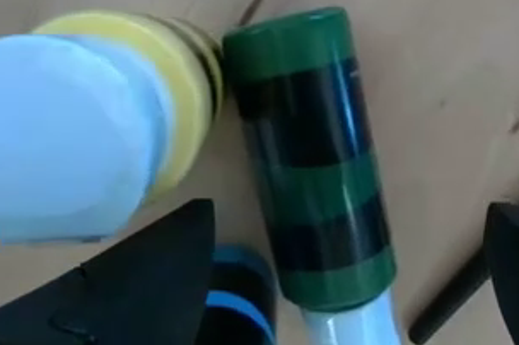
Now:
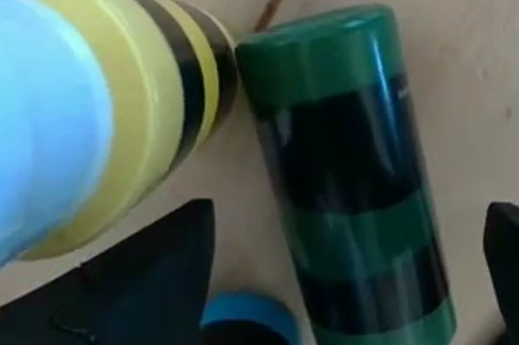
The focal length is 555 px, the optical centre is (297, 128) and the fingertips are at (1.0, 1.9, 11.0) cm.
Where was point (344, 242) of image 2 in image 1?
[305, 191]
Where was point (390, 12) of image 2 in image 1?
[344, 11]
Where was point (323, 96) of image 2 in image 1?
[291, 72]
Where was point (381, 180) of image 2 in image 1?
[333, 142]
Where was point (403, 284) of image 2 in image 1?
[355, 227]
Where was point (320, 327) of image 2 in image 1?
[285, 267]
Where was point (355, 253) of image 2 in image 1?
[314, 201]
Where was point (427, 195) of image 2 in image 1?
[373, 159]
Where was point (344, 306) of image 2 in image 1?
[305, 245]
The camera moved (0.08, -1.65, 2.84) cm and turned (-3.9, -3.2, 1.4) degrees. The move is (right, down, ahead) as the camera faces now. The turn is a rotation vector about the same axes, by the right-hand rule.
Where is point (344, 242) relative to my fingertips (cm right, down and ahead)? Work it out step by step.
Same point in image 1: (305, 191)
Lens distortion: small
Corrected for the turn = (305, 191) rotated by (3.9, 3.2, -1.4) degrees = (337, 152)
Disparity in y = 152 - 242 = -90 px
Pixels from centre = 152 - 128 = 24 px
Depth = (focal length * move down - pixels from centre * move ahead) / disparity = (555 * (-1.65) - 24 * 2.84) / (-90) = (-915.75 - 68.16) / (-90) = -983.91 / (-90) = 10.9 cm
Right of the camera = (x - centre x) * depth / focal length = (344 - 297) * 10.9 / 555 = 0.9 cm
Down from the camera = (y - centre y) * depth / focal length = (242 - 128) * 10.9 / 555 = 2.2 cm
From the fingertips = (right, down, depth) - fingertips = (0.9, 2.2, 10.9) - (1.0, 1.9, 11.0) = (-0.1, 0.3, -0.1) cm
Would closing now pinch that exact spot? yes
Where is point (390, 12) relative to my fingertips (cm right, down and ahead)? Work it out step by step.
Same point in image 1: (344, 11)
Lens distortion: small
Corrected for the turn = (344, 11) rotated by (3.9, 3.2, -1.4) degrees = (373, -32)
Disparity in y = -32 - 12 = -44 px
Pixels from centre = -32 - 128 = -160 px
Depth = (focal length * move down - pixels from centre * move ahead) / disparity = (555 * (-1.65) - (-160) * 2.84) / (-44) = (-915.75 - (-454.4)) / (-44) = -461.35 / (-44) = 10.5 cm
Right of the camera = (x - centre x) * depth / focal length = (390 - 297) * 10.5 / 555 = 1.8 cm
Down from the camera = (y - centre y) * depth / focal length = (12 - 128) * 10.5 / 555 = -2.2 cm
From the fingertips = (right, down, depth) - fingertips = (1.8, -2.2, 10.5) - (1.0, 1.9, 11.0) = (0.8, -4.1, -0.5) cm
Would closing now pinch that exact spot? no
